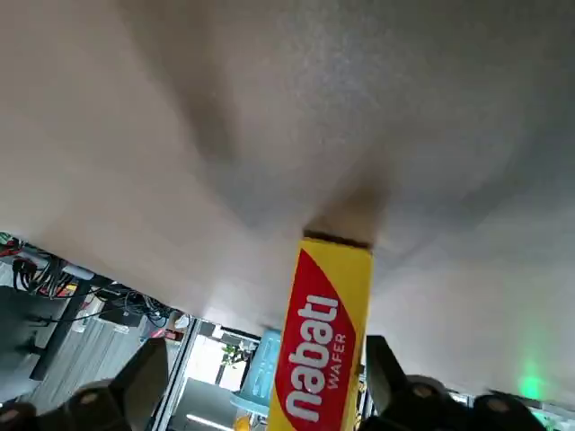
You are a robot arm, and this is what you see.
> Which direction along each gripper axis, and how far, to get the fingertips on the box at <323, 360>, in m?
right: 0.023, down: 0.002, back: 0.015
